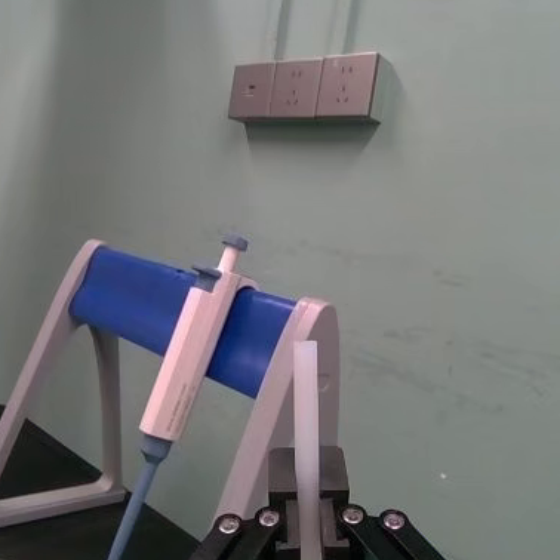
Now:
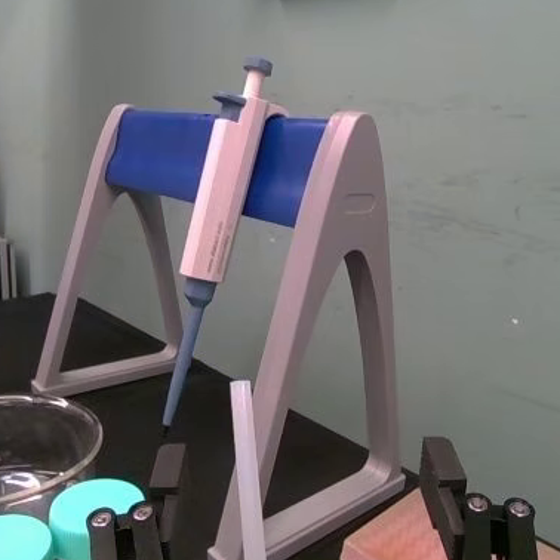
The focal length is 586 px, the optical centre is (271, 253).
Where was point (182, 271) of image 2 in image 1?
[142, 427]
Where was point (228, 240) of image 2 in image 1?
[190, 401]
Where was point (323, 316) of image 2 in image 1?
hidden
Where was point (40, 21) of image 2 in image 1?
[11, 119]
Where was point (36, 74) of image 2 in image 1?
out of view
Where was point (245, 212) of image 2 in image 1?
[208, 374]
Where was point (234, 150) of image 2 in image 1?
[206, 318]
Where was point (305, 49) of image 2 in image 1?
[267, 192]
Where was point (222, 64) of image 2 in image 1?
[187, 191]
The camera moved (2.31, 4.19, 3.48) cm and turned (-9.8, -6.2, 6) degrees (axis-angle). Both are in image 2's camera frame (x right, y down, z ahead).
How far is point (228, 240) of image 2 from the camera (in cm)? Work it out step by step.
Same point in image 1: (190, 401)
Lens distortion: small
With the camera's turn undone = (190, 401) rotated by (9.8, 6.2, -6) degrees = (265, 301)
Shift in y = 301 - 240 = 61 px
Pixels from centre = 301 - 253 = 48 px
Depth = (focal length * move down - pixels from centre * move ahead) / shift = (586 * 4.19 - 48 * 3.48) / 61 = (2455.34 - 167.04) / 61 = 2288.3 / 61 = 37.5 cm
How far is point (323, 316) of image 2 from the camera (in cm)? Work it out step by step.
Same point in image 1: hidden, so can't triangulate
Depth by eye ~ 86.7 cm
